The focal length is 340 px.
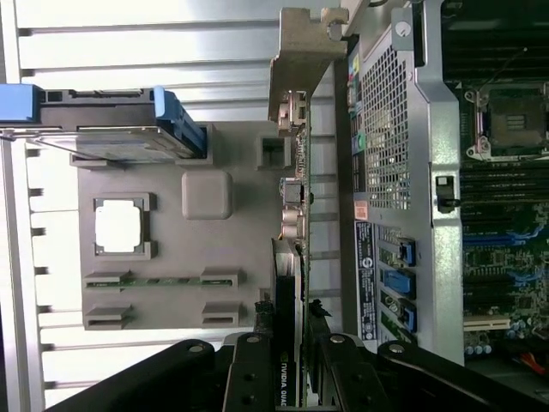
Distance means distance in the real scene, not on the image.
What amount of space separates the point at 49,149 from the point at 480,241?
1.465ft

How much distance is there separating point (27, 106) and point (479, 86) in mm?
374

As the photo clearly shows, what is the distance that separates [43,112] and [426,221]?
0.730 ft

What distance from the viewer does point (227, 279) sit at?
0.318m

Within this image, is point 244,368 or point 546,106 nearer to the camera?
point 244,368

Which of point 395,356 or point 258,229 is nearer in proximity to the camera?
point 395,356

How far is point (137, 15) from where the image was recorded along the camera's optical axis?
340 mm

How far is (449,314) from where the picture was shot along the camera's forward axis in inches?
7.20

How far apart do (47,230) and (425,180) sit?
0.356m

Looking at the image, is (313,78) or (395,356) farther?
(313,78)

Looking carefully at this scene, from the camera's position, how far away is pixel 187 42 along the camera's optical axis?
0.342 meters

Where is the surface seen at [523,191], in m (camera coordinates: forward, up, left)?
(0.334, 0.018, -0.250)

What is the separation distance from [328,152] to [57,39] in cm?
29.9

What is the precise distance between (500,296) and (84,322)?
0.410m

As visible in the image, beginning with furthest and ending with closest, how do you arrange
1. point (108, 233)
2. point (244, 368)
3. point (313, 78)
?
point (108, 233)
point (313, 78)
point (244, 368)

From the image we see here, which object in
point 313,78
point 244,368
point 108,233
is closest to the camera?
point 244,368

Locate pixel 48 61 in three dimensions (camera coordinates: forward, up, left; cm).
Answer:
(34.0, 15.1, 23.0)

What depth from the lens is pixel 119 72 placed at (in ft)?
1.121

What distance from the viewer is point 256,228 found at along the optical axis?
0.344 metres

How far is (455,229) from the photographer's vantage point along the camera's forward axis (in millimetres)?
182

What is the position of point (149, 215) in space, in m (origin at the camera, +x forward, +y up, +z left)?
(0.337, -0.006, 0.124)

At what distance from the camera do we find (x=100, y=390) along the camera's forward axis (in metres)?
0.079

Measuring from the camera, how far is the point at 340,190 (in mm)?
331
